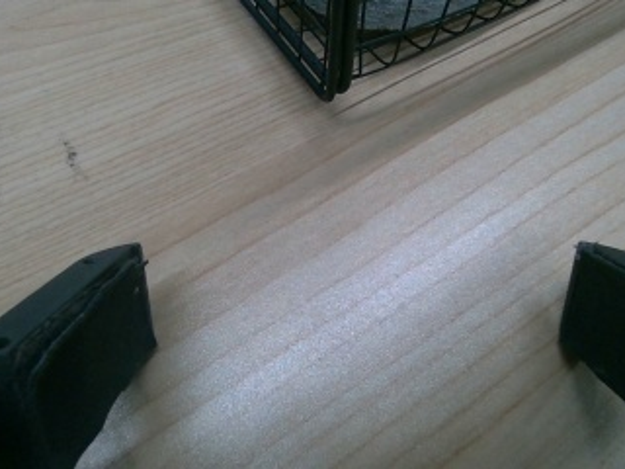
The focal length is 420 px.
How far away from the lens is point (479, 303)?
100 mm

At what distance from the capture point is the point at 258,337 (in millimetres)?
96

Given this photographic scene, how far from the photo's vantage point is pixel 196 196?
0.113m

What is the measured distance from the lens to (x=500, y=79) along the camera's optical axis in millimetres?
132

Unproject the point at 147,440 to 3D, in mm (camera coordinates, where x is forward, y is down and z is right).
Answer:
(87, 43, -34)

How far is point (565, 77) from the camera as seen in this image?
0.133 metres

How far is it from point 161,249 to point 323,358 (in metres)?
0.048

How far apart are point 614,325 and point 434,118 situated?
7.3 cm

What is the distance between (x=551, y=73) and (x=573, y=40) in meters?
0.019

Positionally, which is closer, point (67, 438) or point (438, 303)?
point (67, 438)

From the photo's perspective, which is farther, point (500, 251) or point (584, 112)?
point (584, 112)

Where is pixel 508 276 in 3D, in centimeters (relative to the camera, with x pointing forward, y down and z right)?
(10.3, 1.0, 4.8)

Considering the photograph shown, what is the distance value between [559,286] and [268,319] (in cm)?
7.1

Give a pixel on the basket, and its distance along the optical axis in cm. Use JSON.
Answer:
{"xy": [333, 59], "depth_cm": 10.6}

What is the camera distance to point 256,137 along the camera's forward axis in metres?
0.121

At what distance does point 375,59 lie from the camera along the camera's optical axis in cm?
13.3

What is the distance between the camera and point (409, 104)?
5.01 inches

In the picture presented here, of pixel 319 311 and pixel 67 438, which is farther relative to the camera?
pixel 319 311
